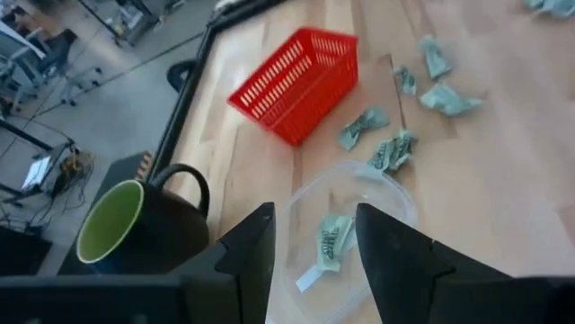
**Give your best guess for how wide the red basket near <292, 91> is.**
6.3 inches

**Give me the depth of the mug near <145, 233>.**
Depth: 10.2 inches.

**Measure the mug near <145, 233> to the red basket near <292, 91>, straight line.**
That's roughly 10.5 inches.

